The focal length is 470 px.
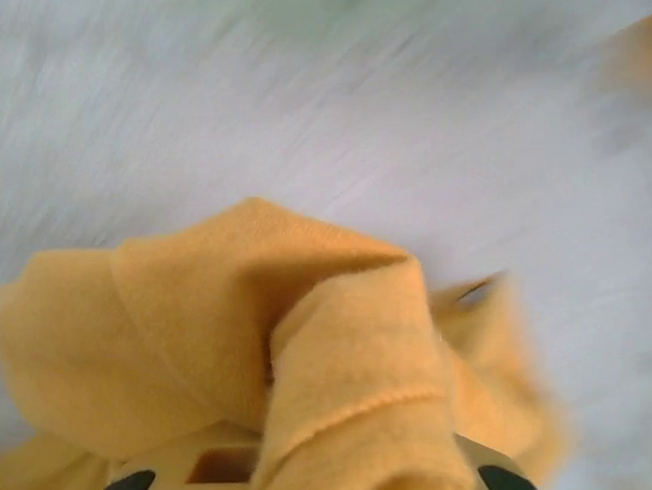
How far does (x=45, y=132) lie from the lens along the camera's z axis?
0.223 m

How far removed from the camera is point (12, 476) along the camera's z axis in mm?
169

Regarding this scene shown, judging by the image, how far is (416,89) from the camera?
0.314 meters

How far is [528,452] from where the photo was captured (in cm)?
23.9

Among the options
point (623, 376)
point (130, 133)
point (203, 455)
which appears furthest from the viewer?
point (623, 376)

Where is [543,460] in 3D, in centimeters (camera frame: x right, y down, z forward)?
(11.3, 11.2, 24.7)

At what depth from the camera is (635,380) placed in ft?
0.954

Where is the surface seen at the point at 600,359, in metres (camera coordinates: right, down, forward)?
(0.166, 0.069, 0.287)

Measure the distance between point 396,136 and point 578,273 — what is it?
146 mm

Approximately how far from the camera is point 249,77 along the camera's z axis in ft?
0.897

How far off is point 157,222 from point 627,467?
28.9cm

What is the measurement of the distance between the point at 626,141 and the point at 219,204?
32.0cm

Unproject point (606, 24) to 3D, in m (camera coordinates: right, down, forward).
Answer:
(0.247, -0.194, 0.415)

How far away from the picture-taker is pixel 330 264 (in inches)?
3.02

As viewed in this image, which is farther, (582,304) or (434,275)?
(582,304)

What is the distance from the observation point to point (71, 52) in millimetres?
242

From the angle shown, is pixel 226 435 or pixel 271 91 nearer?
pixel 226 435

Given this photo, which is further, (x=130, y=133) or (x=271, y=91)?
(x=271, y=91)

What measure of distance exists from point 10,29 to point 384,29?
0.227m

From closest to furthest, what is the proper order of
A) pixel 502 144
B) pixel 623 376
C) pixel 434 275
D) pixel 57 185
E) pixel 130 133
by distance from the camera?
pixel 57 185 → pixel 130 133 → pixel 434 275 → pixel 623 376 → pixel 502 144

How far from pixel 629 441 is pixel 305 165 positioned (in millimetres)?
245

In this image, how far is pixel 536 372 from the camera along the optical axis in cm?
26.9

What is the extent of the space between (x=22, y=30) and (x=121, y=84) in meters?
0.057
